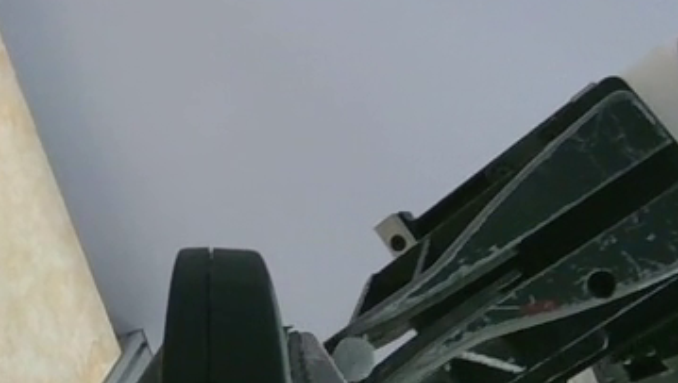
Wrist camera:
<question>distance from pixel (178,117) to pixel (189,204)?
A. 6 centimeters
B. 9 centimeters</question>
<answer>B</answer>
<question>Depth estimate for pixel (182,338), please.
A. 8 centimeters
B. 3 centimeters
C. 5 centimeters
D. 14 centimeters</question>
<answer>A</answer>
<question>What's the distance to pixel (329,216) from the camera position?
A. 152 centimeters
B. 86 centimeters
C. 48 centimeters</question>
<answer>B</answer>
